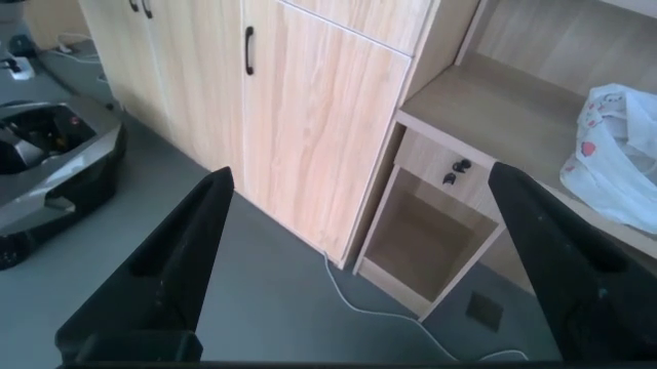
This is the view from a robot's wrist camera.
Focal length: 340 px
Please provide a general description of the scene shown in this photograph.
The photograph shows a room with a grey floor and light wood-grain furniture, including closed cabinet doors and an open shelving area. A translucent plastic bag rests on a surface at the right, and a grey and black device stands at the left. A pale cable runs along the floor, and two dark gripper fingers extend into the view from below.
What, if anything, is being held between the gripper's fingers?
Nothing; the gripper is empty.
Need the farther of the floor at pixel (x=257, y=297) and the cabinet at pixel (x=329, y=113) from the camera.
the floor
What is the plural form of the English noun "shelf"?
Shelves
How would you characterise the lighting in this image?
The lighting is soft and rather dim, with the wooden doors appearing brighter than the floor.
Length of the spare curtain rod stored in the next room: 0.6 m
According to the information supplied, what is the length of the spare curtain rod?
0.6 m
